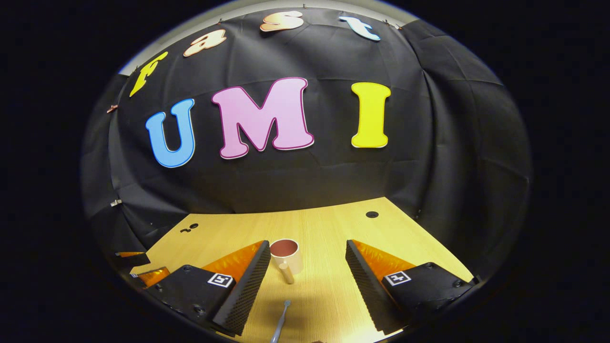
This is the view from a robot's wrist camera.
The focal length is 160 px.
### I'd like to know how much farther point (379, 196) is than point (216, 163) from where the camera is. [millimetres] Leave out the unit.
131

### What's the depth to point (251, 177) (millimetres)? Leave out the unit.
586

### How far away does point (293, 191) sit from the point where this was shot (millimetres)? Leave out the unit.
630

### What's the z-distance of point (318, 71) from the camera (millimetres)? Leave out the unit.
432

